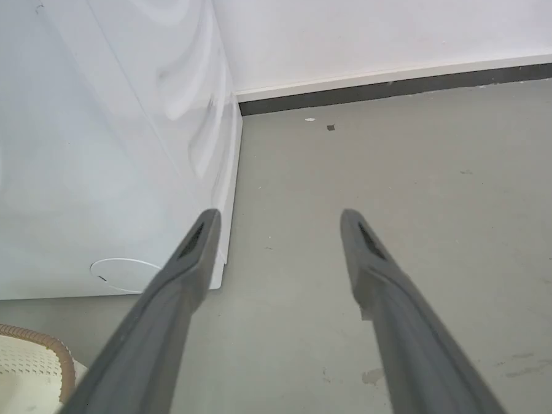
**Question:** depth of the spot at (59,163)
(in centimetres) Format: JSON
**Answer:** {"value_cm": 25.9}

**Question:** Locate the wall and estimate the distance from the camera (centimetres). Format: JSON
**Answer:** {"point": [374, 26], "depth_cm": 64.1}

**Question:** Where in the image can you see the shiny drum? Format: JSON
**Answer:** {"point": null}

